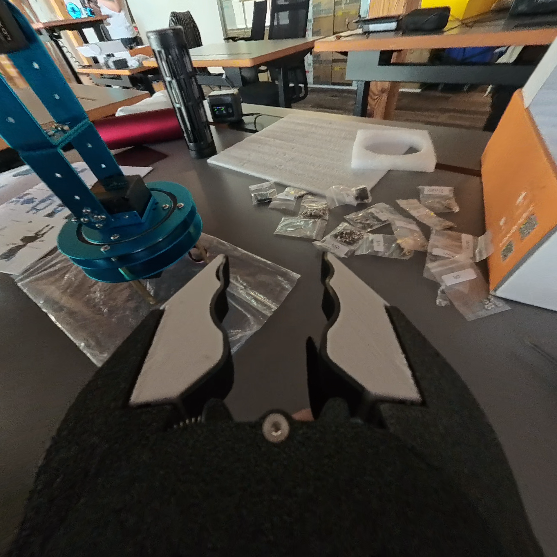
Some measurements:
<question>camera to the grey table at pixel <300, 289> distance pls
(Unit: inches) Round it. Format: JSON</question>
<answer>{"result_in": 9}</answer>
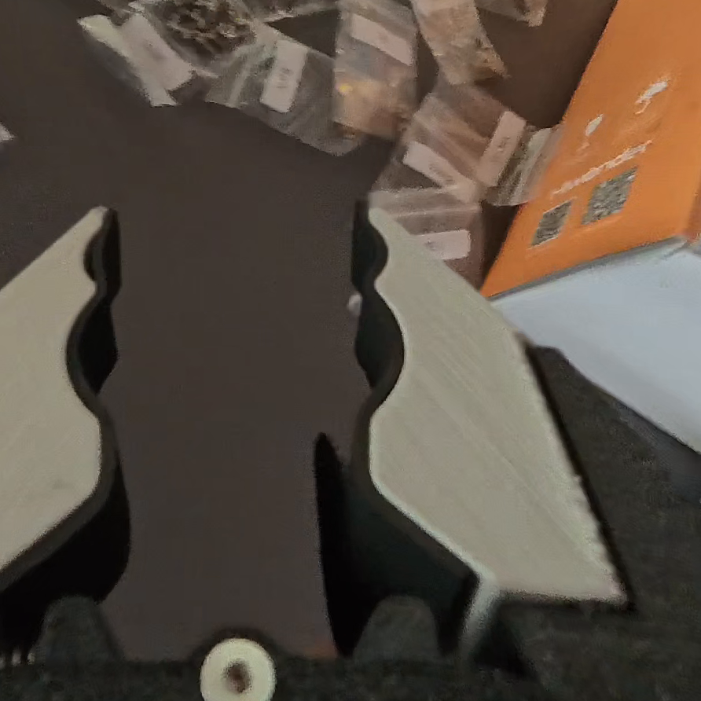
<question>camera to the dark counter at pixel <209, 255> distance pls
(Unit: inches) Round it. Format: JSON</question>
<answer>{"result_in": 8}</answer>
